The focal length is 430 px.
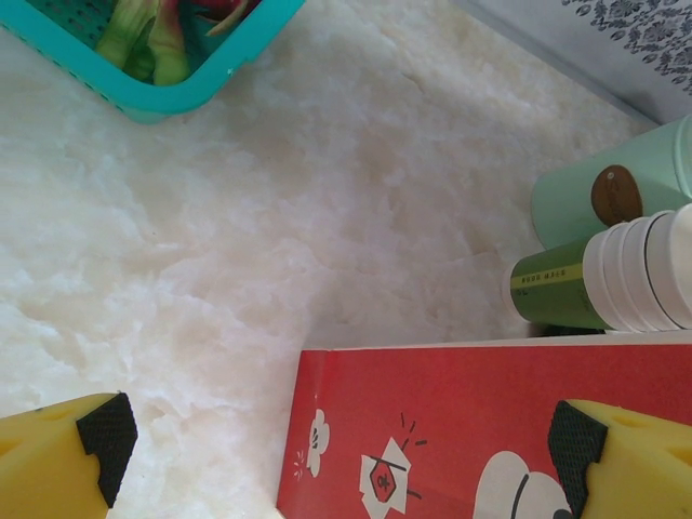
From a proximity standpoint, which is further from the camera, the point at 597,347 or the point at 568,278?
the point at 568,278

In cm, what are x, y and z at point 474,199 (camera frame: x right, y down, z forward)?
(13.1, -6.2, 41.2)

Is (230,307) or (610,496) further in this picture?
(230,307)

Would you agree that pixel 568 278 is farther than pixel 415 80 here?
No

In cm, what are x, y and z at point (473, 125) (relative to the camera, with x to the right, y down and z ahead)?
(13.5, -13.8, 42.8)

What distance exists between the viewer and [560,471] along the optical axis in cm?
9.1

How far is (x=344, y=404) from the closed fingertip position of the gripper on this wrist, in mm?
145

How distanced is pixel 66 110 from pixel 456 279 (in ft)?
1.074

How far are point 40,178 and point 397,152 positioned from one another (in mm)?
271

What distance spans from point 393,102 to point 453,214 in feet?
0.387

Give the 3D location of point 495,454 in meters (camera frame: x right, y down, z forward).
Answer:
(0.050, 0.061, 0.135)

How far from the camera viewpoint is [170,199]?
0.967 feet

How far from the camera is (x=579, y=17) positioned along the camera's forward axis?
480 mm

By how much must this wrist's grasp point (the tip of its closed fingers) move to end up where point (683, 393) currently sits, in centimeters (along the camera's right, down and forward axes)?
(7.7, -0.5, 0.1)

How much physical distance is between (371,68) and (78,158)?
0.253 meters

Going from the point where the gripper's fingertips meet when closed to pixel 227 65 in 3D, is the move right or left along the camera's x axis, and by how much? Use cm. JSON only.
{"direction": "left", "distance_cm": 5.7}

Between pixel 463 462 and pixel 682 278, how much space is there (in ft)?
0.700

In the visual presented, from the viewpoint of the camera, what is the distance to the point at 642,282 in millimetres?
277

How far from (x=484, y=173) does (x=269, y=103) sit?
22.1 cm

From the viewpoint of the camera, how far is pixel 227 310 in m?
0.298

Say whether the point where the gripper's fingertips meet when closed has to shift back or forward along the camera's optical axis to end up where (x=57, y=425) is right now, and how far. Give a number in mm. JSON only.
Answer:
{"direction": "back", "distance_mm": 19}

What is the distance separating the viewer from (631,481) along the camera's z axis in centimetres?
7.0

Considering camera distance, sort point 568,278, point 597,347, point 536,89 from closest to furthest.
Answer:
point 597,347 → point 568,278 → point 536,89

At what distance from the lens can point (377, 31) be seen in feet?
1.301

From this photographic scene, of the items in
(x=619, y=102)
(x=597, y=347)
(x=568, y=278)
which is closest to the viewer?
(x=597, y=347)

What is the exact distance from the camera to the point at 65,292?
259mm

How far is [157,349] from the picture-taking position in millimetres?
275
